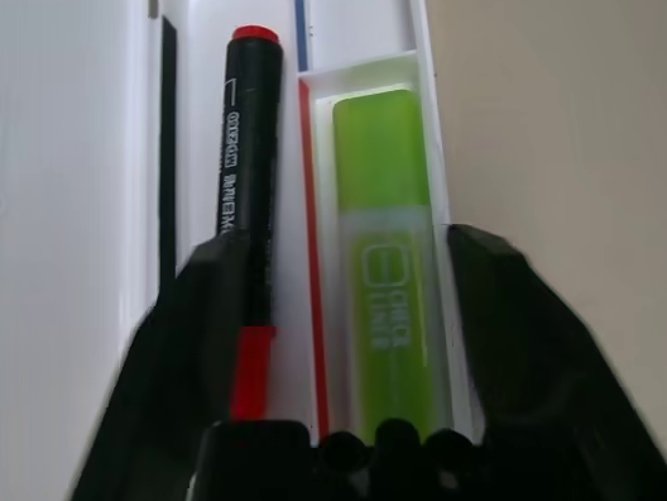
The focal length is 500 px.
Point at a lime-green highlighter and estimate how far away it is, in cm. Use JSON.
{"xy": [396, 338], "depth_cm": 13.0}
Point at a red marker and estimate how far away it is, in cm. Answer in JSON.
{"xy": [253, 51], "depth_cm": 15.4}
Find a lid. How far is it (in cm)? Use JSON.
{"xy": [377, 127], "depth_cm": 14.4}
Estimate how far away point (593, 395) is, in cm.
7.1
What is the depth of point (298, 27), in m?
0.174
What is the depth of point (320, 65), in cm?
16.9
